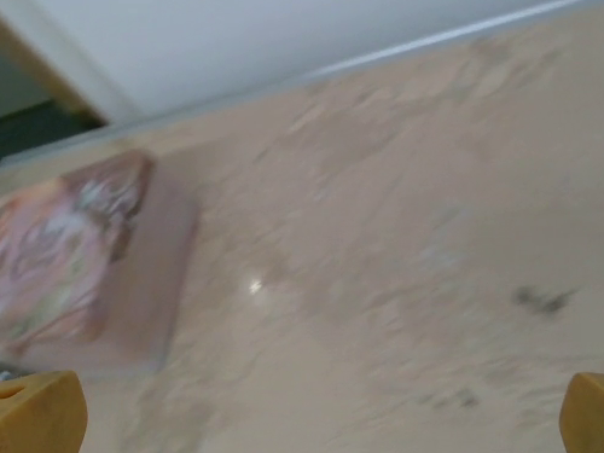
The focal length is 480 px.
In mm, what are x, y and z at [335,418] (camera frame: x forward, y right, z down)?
(302, 21, 122)

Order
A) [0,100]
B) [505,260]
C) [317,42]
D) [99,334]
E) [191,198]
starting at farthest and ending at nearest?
[0,100] → [317,42] → [191,198] → [99,334] → [505,260]

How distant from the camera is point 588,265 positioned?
0.281m

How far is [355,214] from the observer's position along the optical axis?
0.387 meters

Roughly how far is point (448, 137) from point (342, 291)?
0.156m

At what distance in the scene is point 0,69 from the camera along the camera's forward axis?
2812 millimetres

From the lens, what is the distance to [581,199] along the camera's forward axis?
306mm

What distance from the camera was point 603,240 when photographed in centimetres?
28.6

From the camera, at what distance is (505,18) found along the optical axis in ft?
1.429

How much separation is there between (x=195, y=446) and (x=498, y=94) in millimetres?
359

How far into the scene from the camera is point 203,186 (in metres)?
0.498

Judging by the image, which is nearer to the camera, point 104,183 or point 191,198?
point 104,183

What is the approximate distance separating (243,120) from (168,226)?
0.563 feet

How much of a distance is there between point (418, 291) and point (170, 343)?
0.687 feet

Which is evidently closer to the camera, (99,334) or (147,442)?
(99,334)

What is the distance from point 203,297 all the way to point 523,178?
0.894 feet

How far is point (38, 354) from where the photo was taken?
341 millimetres

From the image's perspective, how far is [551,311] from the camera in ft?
0.909

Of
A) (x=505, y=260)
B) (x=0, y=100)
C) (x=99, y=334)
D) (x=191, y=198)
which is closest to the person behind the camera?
(x=505, y=260)

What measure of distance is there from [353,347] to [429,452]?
82mm

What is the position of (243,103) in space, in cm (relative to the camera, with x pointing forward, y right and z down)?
(55.5, -6.8, -14.3)

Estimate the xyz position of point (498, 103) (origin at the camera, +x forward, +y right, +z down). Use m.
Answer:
(0.383, 0.161, -0.101)

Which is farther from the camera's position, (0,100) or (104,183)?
(0,100)
